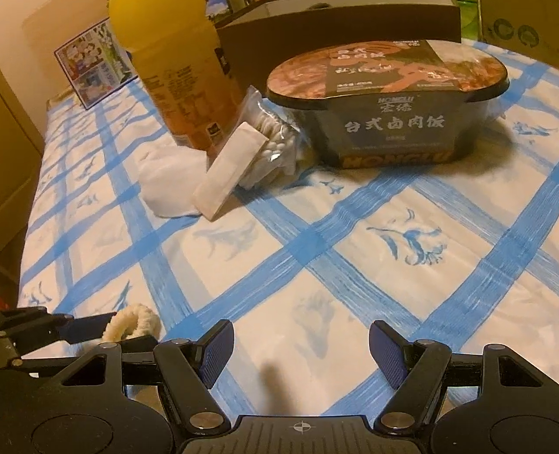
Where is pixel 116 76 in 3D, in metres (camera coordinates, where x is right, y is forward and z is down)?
(-0.483, 0.802, -0.446)

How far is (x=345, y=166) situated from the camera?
281mm

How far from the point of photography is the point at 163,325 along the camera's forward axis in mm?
230

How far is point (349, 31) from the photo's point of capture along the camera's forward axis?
0.32 metres

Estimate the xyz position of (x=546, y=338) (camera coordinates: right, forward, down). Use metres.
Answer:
(0.160, 0.139, 0.065)

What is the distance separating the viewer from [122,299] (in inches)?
10.21

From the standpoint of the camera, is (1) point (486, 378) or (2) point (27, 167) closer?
(1) point (486, 378)

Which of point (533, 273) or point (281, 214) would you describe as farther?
point (281, 214)

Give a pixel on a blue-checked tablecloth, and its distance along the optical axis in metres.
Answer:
(390,261), 0.212 metres

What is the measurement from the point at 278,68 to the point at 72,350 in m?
0.32

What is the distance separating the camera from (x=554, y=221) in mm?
187

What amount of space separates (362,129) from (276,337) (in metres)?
0.17

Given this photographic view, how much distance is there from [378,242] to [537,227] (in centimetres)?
12.9

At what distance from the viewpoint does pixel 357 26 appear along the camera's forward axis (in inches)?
12.17

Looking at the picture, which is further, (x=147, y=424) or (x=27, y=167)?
(x=27, y=167)

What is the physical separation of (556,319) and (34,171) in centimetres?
207.2

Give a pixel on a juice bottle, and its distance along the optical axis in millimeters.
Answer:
[172, 56], 243 millimeters

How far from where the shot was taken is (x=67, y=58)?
68.1cm

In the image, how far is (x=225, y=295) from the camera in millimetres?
233
